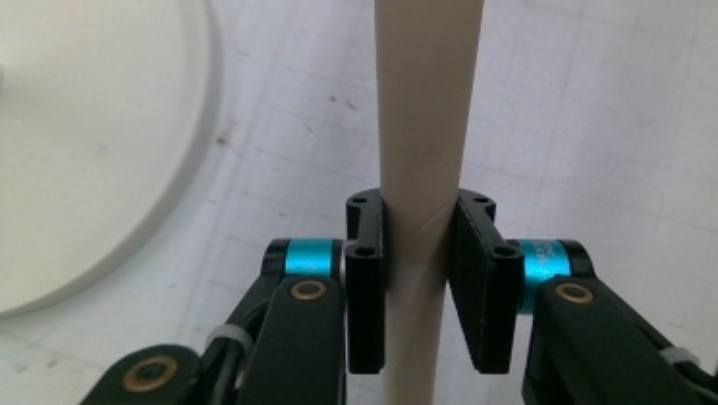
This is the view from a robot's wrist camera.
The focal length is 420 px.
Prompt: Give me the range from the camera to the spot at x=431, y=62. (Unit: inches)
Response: Close to 3 in.

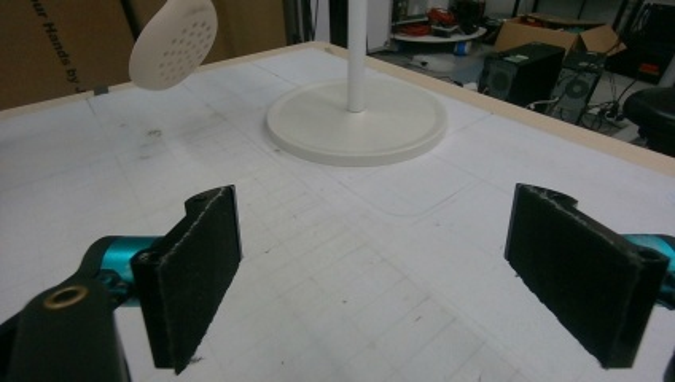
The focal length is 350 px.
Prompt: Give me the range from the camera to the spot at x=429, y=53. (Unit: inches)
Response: Close to 101 in.

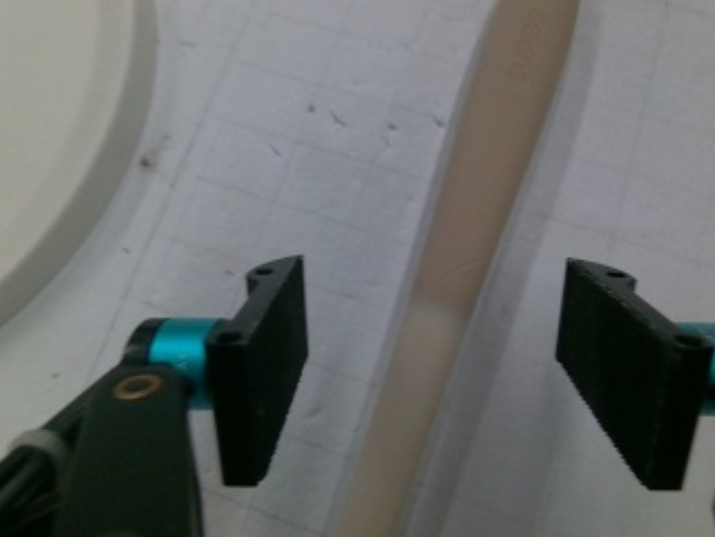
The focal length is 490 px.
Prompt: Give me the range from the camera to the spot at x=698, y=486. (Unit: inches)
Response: Close to 5 in.

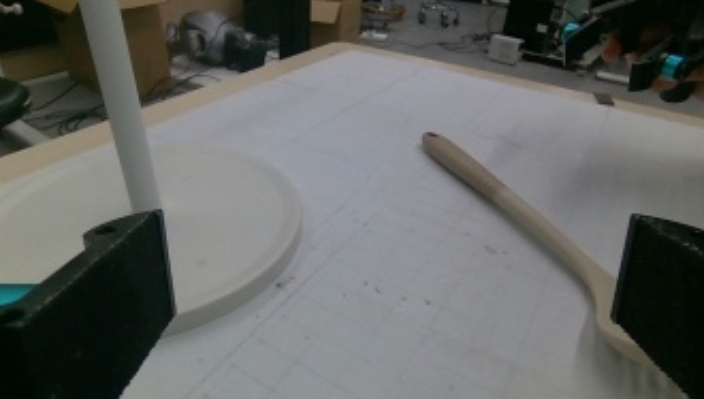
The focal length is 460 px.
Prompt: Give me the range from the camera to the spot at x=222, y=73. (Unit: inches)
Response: Close to 95 in.

